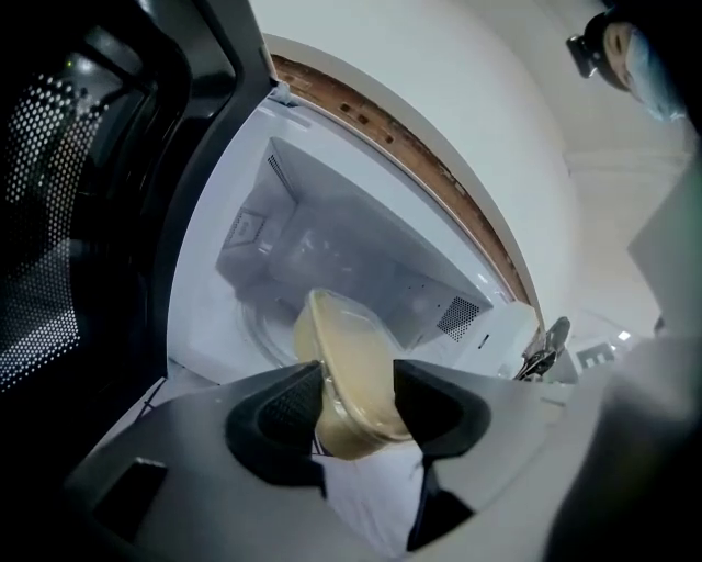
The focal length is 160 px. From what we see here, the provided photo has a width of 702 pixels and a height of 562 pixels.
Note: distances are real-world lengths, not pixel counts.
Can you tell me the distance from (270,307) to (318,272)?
16.5 centimetres

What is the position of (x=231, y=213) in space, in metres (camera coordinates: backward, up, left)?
(-0.097, 0.047, 0.085)

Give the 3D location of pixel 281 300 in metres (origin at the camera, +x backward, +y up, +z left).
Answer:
(-0.280, -0.035, 0.127)

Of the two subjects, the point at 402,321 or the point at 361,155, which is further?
the point at 402,321

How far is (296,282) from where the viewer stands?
37.0 cm

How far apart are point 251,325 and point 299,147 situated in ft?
0.59

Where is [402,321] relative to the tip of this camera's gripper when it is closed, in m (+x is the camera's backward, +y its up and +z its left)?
(-0.201, -0.026, -0.088)

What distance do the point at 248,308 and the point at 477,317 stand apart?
0.984 ft

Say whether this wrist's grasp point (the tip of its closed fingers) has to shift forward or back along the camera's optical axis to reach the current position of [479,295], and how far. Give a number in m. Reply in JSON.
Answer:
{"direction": "forward", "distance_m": 0.061}

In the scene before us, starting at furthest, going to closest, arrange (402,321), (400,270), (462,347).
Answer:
(400,270) > (402,321) > (462,347)

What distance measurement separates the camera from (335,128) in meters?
0.08

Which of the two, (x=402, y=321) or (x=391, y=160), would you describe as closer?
(x=391, y=160)

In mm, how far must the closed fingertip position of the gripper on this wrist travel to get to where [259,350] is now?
115

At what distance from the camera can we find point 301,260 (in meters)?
0.37

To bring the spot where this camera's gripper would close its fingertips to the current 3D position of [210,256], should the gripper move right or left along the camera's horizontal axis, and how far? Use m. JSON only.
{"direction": "left", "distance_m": 0.110}

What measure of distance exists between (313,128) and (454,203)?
75.4cm

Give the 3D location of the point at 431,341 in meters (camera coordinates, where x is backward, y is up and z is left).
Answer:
(-0.231, -0.094, -0.120)

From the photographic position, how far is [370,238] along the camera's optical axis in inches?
14.47

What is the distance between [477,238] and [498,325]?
0.72m

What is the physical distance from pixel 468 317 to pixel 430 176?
0.61m

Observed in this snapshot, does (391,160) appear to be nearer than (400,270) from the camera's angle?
Yes

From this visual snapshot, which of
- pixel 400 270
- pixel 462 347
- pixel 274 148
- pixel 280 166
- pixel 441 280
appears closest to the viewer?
pixel 274 148

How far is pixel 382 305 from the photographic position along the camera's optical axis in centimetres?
39.5

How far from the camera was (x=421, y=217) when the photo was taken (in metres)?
0.12

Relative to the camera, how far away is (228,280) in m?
0.19

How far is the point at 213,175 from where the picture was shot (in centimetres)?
6.8

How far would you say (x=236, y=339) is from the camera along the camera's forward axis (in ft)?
0.48
